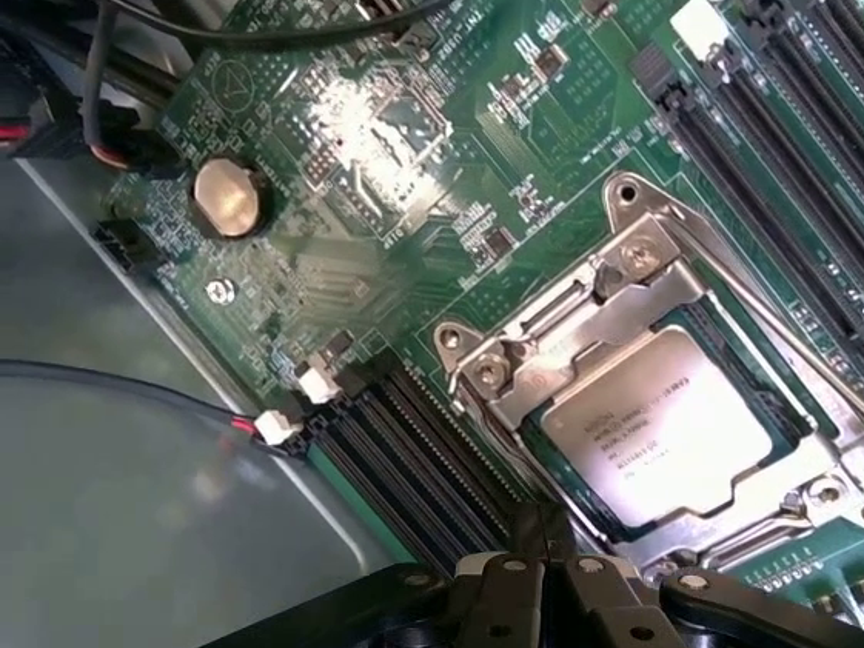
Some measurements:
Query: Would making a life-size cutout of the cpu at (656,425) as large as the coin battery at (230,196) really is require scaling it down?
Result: yes
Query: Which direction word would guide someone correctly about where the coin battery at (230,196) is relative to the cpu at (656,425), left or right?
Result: left
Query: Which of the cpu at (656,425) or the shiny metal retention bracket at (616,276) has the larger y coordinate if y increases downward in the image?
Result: the cpu
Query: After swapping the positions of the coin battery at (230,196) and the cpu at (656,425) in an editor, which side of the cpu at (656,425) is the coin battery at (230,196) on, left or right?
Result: right
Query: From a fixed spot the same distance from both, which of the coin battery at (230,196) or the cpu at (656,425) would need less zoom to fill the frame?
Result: the cpu
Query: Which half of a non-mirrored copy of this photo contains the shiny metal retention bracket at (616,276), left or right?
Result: right
